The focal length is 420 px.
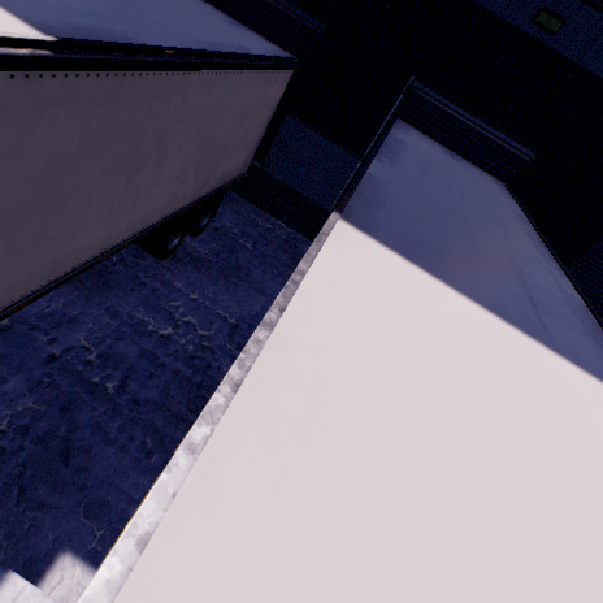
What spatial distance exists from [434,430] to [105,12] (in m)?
4.83

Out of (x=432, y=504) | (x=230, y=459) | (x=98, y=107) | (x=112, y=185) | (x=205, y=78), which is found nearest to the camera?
(x=230, y=459)

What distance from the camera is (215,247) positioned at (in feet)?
30.0

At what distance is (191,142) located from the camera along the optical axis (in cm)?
582

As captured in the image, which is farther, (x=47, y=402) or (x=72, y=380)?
(x=72, y=380)

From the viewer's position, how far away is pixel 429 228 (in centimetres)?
371

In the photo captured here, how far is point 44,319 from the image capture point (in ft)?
19.5

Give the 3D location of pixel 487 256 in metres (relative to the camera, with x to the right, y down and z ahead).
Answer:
(1.74, -0.44, 3.93)

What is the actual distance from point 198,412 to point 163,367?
0.89m

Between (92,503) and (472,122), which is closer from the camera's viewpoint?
(92,503)

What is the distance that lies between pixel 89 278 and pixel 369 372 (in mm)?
6393

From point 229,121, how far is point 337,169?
11.5 ft

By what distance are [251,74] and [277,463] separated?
259 inches

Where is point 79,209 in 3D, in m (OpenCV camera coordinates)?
(-2.36, -0.99, 4.29)

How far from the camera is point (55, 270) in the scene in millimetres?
4583

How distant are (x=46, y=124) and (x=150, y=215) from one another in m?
2.92

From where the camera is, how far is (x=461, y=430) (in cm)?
179

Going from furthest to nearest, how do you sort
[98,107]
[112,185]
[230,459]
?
[112,185], [98,107], [230,459]

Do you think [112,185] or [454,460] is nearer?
[454,460]

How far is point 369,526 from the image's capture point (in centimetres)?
125

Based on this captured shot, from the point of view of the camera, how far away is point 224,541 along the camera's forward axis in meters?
1.03

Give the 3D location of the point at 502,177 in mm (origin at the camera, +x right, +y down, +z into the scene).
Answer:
(4267, -2673, 8791)

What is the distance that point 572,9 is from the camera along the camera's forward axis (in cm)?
680
